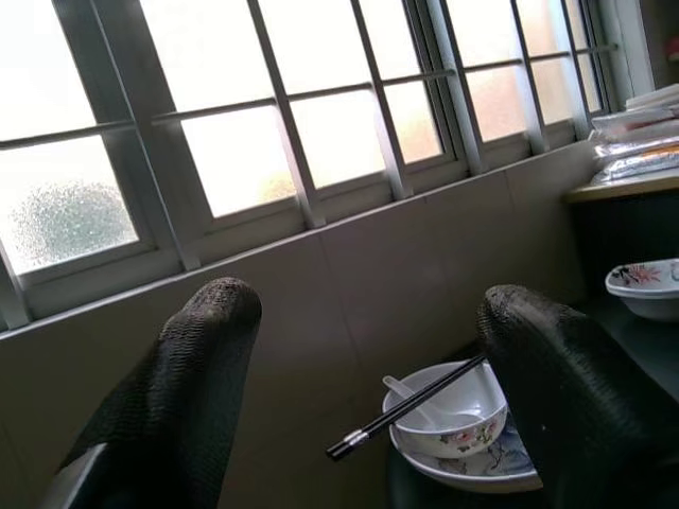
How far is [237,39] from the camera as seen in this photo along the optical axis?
0.62 meters

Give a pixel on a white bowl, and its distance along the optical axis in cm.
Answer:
(456,408), 46.6 cm

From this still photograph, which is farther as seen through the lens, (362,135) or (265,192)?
(362,135)

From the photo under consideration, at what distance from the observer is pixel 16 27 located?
498 mm

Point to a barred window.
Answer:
(265, 126)

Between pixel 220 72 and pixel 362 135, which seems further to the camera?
pixel 362 135

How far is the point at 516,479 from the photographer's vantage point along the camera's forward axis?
33.7 cm

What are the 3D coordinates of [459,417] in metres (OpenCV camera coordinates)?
(0.125, 0.174, 0.457)

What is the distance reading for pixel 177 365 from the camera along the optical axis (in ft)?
0.22

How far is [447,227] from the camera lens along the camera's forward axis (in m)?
0.70

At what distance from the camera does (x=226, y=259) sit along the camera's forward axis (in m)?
0.56

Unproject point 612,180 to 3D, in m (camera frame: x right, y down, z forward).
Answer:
(0.514, -0.143, 0.811)

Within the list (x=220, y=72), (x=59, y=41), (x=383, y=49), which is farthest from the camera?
(x=383, y=49)

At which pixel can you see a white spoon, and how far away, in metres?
(402, 390), 0.478 metres

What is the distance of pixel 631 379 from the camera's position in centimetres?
6.2

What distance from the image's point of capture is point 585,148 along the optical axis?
894mm

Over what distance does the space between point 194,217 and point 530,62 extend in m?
0.80

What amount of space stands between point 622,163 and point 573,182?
9.2cm

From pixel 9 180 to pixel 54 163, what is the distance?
0.166ft

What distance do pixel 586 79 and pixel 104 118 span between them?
1102 millimetres
